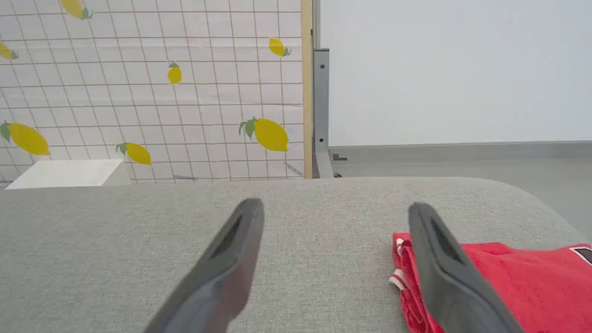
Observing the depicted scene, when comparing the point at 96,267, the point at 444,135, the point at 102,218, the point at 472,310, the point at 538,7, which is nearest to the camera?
the point at 472,310

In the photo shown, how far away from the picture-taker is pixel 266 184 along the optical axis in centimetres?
43.7

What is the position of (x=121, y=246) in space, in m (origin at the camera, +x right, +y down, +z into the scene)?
(-0.152, 0.071, 0.333)

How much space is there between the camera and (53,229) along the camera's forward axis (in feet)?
1.181

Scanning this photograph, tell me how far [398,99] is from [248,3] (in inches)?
19.67

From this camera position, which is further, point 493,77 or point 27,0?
point 493,77

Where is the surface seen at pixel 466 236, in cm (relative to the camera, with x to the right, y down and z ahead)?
(16.3, 6.7, 33.9)

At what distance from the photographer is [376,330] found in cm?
24.8

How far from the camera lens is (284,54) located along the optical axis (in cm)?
81.5

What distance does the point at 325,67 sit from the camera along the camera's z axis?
98.8 centimetres

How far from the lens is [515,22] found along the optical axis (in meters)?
0.935

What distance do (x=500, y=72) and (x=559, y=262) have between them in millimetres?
897

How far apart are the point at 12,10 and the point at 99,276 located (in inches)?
29.44

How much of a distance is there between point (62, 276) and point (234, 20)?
0.620m

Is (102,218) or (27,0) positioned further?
(27,0)

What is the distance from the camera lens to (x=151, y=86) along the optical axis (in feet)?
2.804

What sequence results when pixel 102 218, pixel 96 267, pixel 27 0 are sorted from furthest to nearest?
pixel 27 0, pixel 102 218, pixel 96 267

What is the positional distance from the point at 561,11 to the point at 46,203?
117.8 cm

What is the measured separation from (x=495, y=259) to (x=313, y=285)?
0.449 ft

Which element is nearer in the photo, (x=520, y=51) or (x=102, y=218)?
(x=102, y=218)

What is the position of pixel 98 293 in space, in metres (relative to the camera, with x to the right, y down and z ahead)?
(-0.147, 0.096, 0.284)

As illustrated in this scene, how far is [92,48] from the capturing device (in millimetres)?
813

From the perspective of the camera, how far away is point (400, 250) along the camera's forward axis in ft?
0.943
